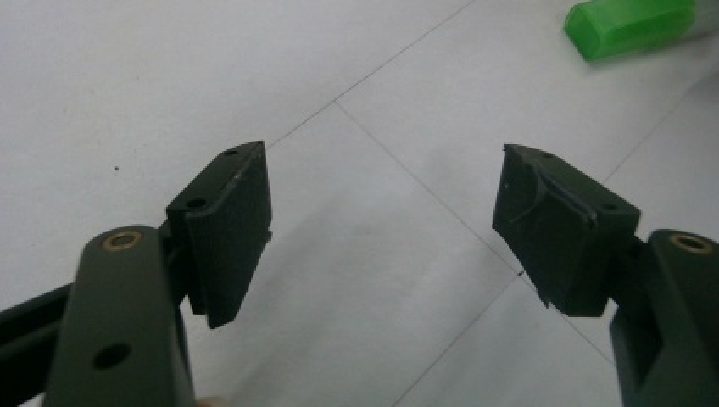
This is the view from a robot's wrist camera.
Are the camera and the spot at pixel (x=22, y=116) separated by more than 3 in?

yep

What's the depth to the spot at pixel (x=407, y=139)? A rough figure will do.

approx. 14 cm

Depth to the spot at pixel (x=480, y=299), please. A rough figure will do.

approx. 12 cm

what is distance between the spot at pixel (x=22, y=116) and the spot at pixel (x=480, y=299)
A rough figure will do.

approx. 19 cm

